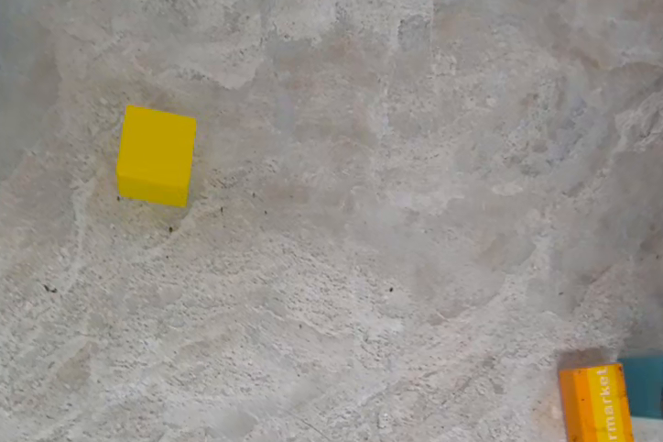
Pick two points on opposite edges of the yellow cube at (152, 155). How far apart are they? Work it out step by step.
True size ≈ 3.0 cm
Edge pixels: (119, 150), (191, 162)
Size in the image = √((191 − 119)² + (162 − 150)²) = 73 px
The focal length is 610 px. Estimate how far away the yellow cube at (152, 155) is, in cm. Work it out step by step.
Distance from the camera = focal length × true size / size in the image = 610 × 3.0 / 73 = 25.1 cm
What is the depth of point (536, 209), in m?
0.328
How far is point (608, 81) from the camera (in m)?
0.346
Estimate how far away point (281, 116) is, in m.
0.304
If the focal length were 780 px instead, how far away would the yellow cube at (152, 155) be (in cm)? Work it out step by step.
Distance from the camera = focal length × true size / size in the image = 780 × 3.0 / 73 = 32.1 cm
